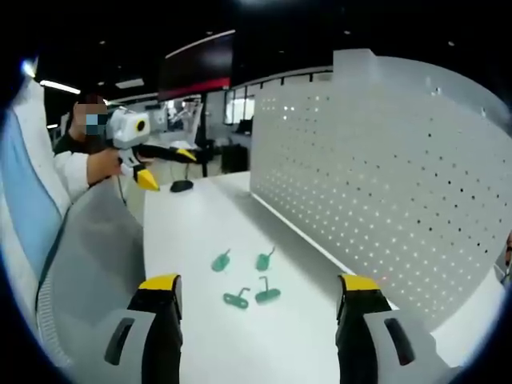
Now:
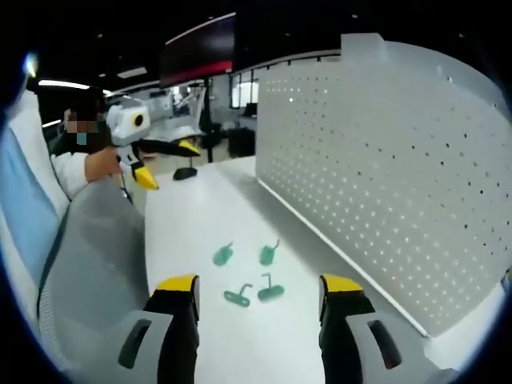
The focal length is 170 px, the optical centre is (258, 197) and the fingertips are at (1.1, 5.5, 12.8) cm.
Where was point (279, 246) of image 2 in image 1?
[274, 253]
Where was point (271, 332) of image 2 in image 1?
[270, 332]
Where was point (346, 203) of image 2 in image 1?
[336, 212]
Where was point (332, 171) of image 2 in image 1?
[323, 183]
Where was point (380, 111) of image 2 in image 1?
[368, 127]
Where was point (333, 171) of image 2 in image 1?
[323, 183]
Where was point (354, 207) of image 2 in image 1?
[343, 215]
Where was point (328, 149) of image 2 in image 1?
[319, 163]
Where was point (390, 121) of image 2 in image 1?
[377, 135]
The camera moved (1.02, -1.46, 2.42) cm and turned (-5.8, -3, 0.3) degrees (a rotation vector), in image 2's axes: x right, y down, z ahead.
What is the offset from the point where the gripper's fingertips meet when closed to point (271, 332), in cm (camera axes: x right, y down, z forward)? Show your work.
In image 1: (270, 332)
Lens distortion: large, but it mostly cancels out here
With the camera's turn undone = (270, 332) rotated by (5.8, 3, -0.3) degrees = (278, 306)
Disparity in y = 306 - 332 = -26 px
Pixels from centre = 306 - 197 = 109 px
Depth = (focal length · move down - pixels from centre · move ahead) / disparity = (170 · (-1.46) - 109 · 2.42) / (-26) = (-248.2 - 263.78) / (-26) = -511.98 / (-26) = 19.7 cm
Right of the camera ≈ 1.9 cm
Down from the camera ≈ 20.3 cm
From the fingertips = (right, down, depth) - fingertips = (1.9, 20.3, 19.7) - (1.1, 5.5, 12.8) = (0.8, 14.8, 6.9) cm
Between the fingers? no
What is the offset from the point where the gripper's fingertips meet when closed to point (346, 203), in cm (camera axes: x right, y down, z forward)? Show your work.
In image 1: (336, 212)
Lens distortion: too large to triangulate
Estimated depth ≈ 28.8 cm
Right of the camera ≈ 16.5 cm
Down from the camera ≈ 1.0 cm
From the fingertips = (right, down, depth) - fingertips = (16.5, 1.0, 28.8) - (1.1, 5.5, 12.8) = (15.4, -4.5, 16.0) cm
Between the fingers? no
